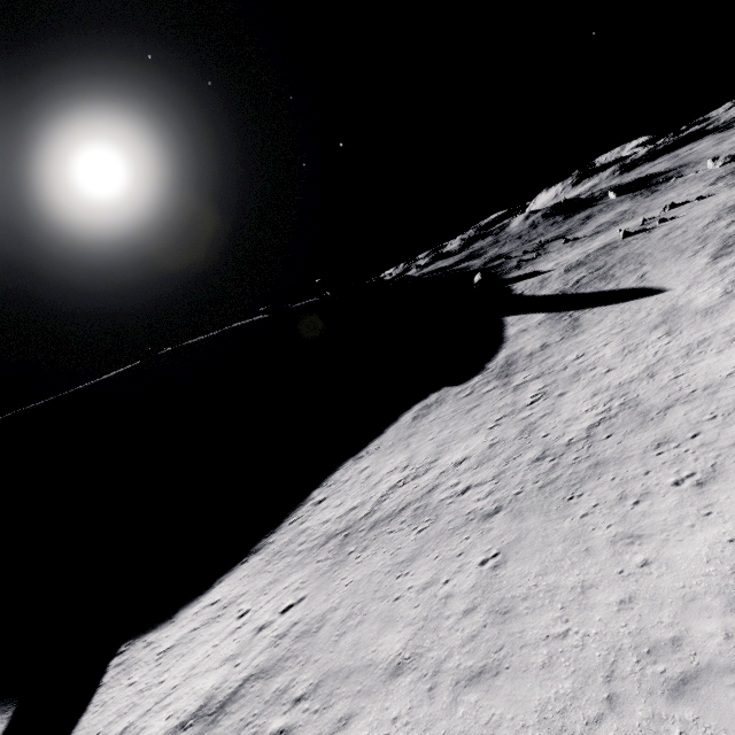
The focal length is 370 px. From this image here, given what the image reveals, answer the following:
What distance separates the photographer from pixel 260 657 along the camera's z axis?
14.4 metres

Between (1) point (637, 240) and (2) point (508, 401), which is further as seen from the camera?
(1) point (637, 240)

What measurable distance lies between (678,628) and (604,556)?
2544mm

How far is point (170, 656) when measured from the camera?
60.2 ft

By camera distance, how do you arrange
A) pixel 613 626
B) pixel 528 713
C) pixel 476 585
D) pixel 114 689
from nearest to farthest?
pixel 528 713 → pixel 613 626 → pixel 476 585 → pixel 114 689

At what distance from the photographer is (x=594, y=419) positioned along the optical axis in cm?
1772

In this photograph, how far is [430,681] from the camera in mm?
9570

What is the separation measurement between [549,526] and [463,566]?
128 inches

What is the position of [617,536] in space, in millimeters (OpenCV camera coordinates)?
(7317, 4962, 10766)

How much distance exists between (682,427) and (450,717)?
41.9ft

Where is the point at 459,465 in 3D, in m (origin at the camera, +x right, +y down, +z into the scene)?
(5.07, 5.39, 20.16)

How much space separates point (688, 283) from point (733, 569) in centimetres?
2843

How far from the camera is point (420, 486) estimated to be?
66.3 ft

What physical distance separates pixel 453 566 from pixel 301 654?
629cm

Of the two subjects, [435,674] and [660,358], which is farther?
[660,358]

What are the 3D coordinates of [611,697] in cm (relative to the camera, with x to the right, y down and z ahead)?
(485, 656, 730)

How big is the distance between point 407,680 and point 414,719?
41.9 inches

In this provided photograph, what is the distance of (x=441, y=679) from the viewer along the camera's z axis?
9461mm

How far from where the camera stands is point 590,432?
55.1 ft

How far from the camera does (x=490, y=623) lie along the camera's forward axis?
33.5 feet

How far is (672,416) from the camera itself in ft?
49.0

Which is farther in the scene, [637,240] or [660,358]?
[637,240]

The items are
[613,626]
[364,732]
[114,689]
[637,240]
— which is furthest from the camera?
[637,240]
